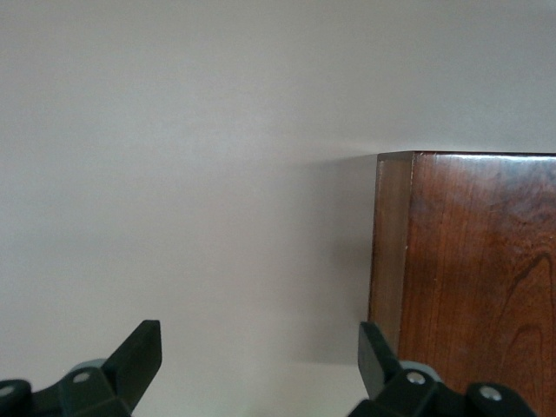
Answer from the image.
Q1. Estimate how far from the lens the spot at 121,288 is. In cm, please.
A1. Looks like 67.6 centimetres.

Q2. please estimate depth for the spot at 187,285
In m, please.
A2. Somewhere near 0.662 metres.

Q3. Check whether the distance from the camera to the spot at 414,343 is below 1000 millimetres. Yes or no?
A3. Yes.

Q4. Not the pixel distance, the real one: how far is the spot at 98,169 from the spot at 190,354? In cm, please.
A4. About 41.0 centimetres, straight-line.

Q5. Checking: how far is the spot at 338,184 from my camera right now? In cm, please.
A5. Looks like 60.5 centimetres.

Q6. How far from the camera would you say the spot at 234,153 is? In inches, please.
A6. Depth: 24.2 inches.

